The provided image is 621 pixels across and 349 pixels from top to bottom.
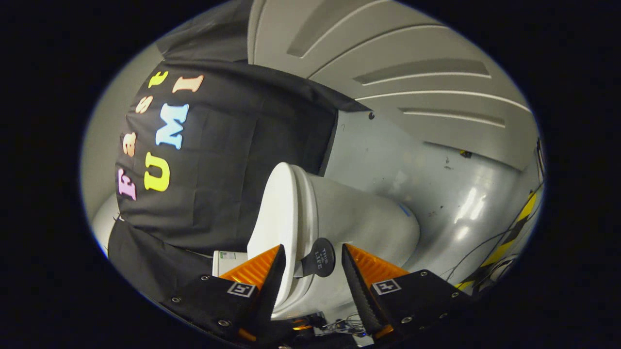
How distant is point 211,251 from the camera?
937 mm

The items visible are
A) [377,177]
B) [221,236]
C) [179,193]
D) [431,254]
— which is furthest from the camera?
[221,236]

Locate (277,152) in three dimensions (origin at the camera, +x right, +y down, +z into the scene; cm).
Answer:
(-22.5, -20.0, 93.6)

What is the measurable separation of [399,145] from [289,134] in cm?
64.9

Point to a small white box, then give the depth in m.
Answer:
[223, 261], 0.413 m

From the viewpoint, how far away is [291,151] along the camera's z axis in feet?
3.151

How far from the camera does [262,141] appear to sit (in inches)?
35.09

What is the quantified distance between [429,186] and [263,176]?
870 mm

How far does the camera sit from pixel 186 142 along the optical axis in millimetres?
744

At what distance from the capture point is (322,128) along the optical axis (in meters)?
0.982

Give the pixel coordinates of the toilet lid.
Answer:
(274, 213)

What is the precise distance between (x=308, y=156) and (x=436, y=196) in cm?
78.5

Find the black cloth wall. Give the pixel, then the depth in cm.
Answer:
(233, 169), 88.6 cm

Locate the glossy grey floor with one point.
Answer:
(450, 193)

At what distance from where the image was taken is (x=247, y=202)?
37.92 inches

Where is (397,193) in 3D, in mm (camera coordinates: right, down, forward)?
(286, 48, 492)

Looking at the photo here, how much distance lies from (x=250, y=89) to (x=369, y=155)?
83.8 centimetres

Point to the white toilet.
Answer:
(359, 228)

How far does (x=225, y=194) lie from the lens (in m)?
0.908

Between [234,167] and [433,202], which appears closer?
[433,202]

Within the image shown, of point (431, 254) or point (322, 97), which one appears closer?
point (431, 254)

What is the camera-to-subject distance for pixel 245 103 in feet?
2.611
